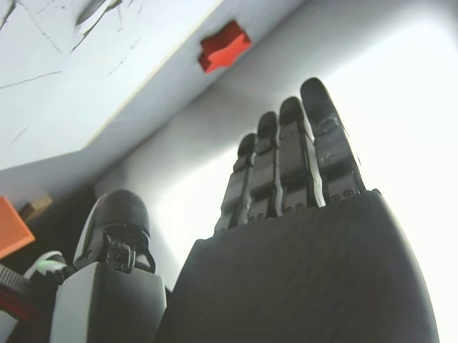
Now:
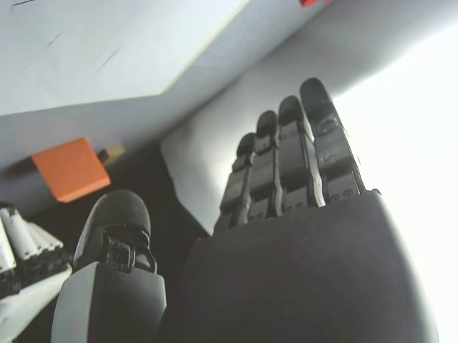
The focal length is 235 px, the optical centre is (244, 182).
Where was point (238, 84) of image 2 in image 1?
[167, 129]
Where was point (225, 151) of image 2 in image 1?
[160, 190]
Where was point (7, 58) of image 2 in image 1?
out of view
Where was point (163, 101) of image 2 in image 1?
[88, 153]
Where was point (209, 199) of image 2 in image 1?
[150, 238]
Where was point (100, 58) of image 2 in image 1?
[9, 136]
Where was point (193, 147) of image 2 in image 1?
[129, 188]
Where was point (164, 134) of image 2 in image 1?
[97, 178]
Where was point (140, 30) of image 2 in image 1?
[47, 110]
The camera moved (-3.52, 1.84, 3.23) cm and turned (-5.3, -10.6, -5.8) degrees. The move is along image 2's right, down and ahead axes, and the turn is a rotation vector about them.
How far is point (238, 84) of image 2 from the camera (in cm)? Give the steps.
Same point in image 1: (167, 129)
Lens distortion: small
With the camera's turn undone = (167, 129) rotated by (5.3, 10.6, 5.8) degrees = (218, 103)
Parallax in x = 218 - 238 = -20 px
Pixels from centre = 218 - 244 = -26 px
Depth = (focal length * move right - pixels from centre * move ahead) / parallax = (235 * (-3.52) - (-26) * 3.23) / (-20) = (-827.2 - (-83.98)) / (-20) = -743.22 / (-20) = 37.2 cm
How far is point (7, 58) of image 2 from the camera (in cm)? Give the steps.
Same point in image 1: out of view, so can't triangulate
Depth ~ 11.9 cm
